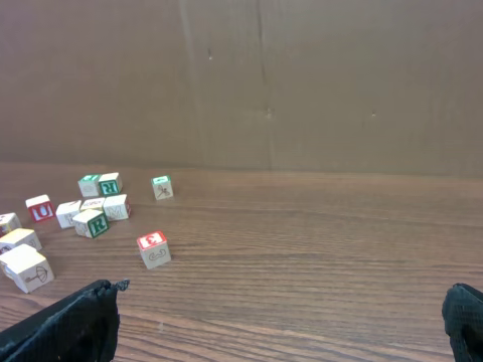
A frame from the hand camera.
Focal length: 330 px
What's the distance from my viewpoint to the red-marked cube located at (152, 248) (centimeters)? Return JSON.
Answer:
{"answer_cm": 39.2}
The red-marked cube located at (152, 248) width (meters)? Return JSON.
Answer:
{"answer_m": 0.033}
